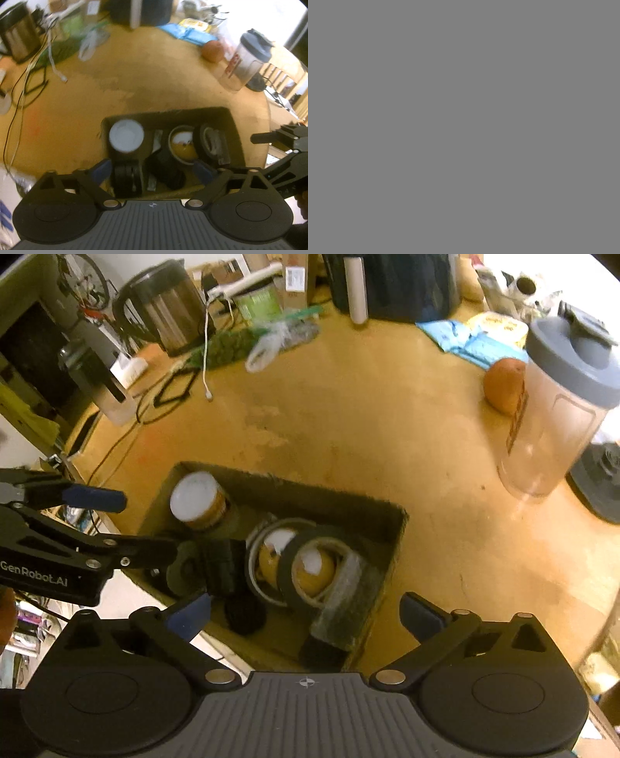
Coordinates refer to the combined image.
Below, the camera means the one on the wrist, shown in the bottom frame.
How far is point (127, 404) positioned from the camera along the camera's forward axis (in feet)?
1.63

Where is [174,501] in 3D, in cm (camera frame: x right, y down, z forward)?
(-13.2, -2.3, 26.9)

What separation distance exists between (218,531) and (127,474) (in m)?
0.28

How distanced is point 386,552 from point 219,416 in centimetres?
32.9

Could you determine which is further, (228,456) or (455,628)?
(228,456)

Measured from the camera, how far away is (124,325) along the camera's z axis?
481 millimetres

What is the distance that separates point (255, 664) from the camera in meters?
0.24

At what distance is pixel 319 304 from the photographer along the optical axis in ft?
1.80

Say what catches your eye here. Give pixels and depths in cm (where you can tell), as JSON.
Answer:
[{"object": "orange fruit", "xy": [503, 383], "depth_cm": 25.7}, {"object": "shaker bottle", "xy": [558, 409]}, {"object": "dark open box", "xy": [395, 525]}, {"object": "yellow tub", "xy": [271, 560], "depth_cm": 23.8}, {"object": "clear ribbed case", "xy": [343, 596]}, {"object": "black air fryer", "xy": [392, 284], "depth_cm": 36.3}]

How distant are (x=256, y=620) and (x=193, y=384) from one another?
46.9 cm

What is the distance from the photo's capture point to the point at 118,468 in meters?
0.45

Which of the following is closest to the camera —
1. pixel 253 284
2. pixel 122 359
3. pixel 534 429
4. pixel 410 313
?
pixel 534 429

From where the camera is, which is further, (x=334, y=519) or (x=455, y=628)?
(x=334, y=519)

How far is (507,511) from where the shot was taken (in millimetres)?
243

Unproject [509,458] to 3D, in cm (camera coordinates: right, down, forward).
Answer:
(19.9, -6.5, 22.9)

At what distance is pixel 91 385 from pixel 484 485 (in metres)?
0.67

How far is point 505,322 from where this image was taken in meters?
0.31

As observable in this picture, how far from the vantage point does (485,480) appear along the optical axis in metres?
0.26
